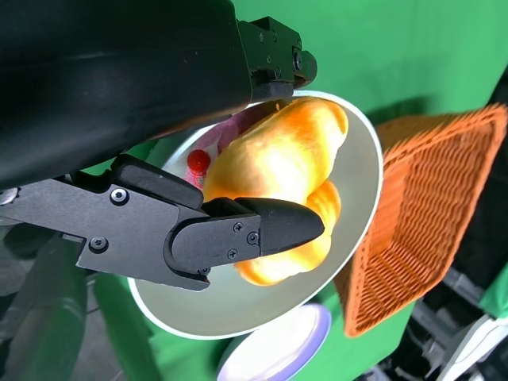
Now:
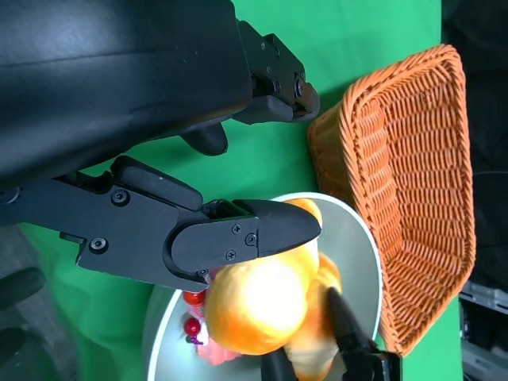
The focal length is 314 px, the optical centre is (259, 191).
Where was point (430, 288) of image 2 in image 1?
[398, 289]
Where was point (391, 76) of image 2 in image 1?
[429, 141]
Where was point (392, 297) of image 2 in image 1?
[364, 288]
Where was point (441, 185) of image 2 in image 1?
[442, 213]
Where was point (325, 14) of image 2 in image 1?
[394, 37]
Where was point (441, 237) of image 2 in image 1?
[424, 251]
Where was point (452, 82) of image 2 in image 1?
[491, 135]
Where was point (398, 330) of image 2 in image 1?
[358, 317]
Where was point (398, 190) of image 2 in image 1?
[404, 202]
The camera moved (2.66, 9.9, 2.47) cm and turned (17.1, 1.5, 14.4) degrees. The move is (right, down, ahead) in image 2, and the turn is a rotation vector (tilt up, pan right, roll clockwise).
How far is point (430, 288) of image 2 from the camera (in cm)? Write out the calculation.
Match in image 1: (398, 289)
Lens distortion: small
Corrected for the turn = (398, 289) rotated by (-17.1, -1.5, -14.4) degrees = (441, 358)
Disparity in y = 358 - 288 = 70 px
Pixels from centre = 358 - 191 = 167 px
Depth = (focal length × move down - pixels from centre × move ahead) / disparity = (314 × 9.9 - 167 × 2.47) / 70 = (3108.6 - 412.49) / 70 = 2696.11 / 70 = 38.5 cm
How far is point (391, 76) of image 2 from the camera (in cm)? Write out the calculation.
Match in image 1: (429, 141)
Lens distortion: small
Corrected for the turn = (429, 141) rotated by (-17.1, -1.5, -14.4) degrees = (409, 196)
Disparity in y = 196 - 76 = 120 px
Pixels from centre = 196 - 191 = 5 px
Depth = (focal length × move down - pixels from centre × move ahead) / disparity = (314 × 9.9 - 5 × 2.47) / 120 = (3108.6 - 12.35) / 120 = 3096.25 / 120 = 25.8 cm
